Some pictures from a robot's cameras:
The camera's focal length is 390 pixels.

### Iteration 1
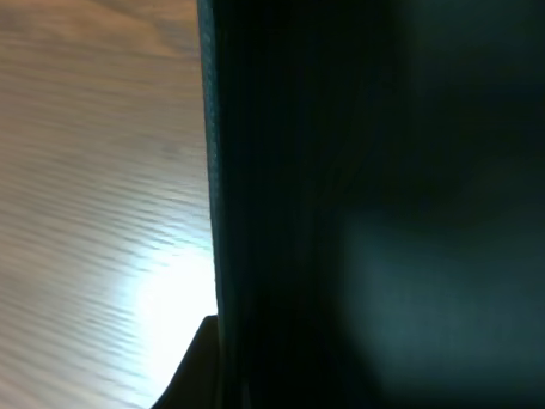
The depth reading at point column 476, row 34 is 0.13m.

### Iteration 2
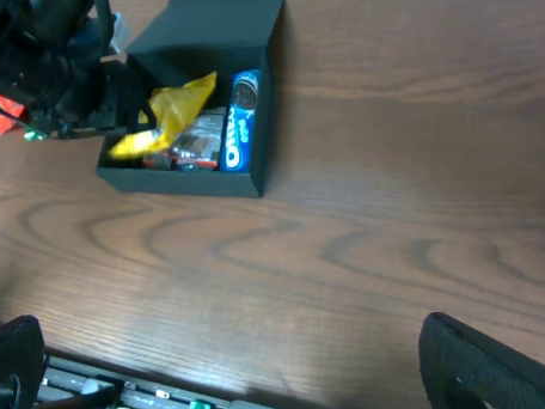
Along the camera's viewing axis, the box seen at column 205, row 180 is 0.47m out.
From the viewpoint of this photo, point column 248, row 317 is 0.45m away.
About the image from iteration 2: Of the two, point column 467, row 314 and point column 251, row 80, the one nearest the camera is point column 467, row 314.
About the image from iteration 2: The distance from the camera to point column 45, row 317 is 0.48m.

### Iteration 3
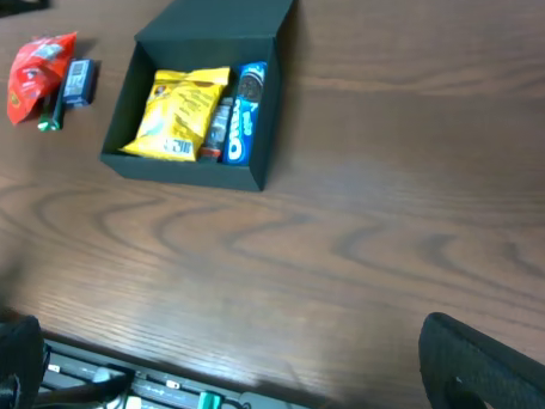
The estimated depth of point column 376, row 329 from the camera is 0.43m.
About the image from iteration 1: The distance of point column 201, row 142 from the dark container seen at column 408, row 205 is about 0.08m.
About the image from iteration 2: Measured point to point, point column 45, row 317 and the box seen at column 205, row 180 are 0.28m apart.
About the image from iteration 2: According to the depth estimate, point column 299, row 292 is 0.46m from the camera.
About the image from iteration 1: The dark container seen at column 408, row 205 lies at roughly 0.14m from the camera.
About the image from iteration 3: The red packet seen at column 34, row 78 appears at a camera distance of 0.56m.
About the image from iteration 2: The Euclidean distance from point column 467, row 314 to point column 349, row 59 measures 0.35m.
